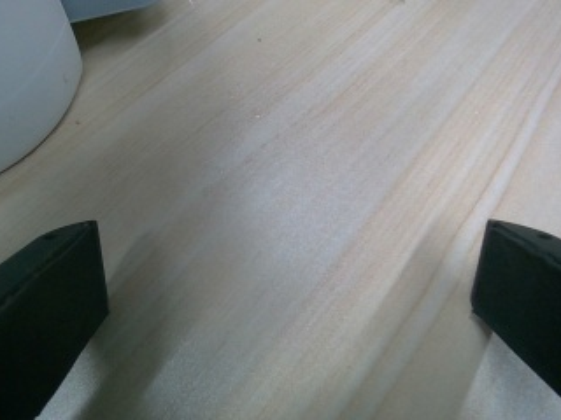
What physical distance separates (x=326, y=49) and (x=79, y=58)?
3.38 inches

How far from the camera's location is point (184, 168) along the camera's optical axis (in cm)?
11.4

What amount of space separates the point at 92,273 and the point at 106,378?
0.096ft

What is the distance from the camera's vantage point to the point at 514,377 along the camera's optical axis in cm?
9.5

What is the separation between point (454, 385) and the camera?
9.3 cm

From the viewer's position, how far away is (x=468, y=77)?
13.9 centimetres

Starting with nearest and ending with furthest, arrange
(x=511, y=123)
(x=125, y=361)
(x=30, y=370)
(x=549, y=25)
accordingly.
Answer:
(x=30, y=370) → (x=125, y=361) → (x=511, y=123) → (x=549, y=25)

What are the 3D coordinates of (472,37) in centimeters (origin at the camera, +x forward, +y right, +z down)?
(14.8, 7.2, -6.5)

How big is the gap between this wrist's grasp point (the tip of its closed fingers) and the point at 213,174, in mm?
28

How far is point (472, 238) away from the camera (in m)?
0.11

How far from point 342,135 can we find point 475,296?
0.06m

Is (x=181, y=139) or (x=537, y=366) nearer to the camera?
(x=537, y=366)

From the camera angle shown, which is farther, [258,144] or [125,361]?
[258,144]

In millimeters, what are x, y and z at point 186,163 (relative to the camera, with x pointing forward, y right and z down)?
(115, -29, -14)

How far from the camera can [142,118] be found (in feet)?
0.40

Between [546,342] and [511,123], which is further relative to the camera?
[511,123]

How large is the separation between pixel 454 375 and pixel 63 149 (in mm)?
126

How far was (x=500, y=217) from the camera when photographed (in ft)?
0.37

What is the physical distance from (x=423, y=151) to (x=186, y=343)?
0.09 m

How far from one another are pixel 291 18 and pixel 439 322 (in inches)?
4.68

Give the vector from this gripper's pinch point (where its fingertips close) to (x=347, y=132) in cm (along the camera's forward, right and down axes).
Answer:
(1.0, 2.1, -3.3)

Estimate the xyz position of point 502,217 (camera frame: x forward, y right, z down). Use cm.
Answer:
(11.4, 6.3, 0.2)

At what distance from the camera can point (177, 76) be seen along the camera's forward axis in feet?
0.43

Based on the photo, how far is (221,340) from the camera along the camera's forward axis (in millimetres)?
93

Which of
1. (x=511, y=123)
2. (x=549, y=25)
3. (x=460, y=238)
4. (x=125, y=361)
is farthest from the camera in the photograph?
(x=549, y=25)

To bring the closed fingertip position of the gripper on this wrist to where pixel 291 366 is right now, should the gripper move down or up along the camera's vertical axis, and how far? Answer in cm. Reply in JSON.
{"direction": "down", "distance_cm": 3.0}

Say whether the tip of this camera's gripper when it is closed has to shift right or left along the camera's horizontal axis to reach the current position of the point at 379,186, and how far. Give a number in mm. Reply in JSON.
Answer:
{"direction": "right", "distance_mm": 29}
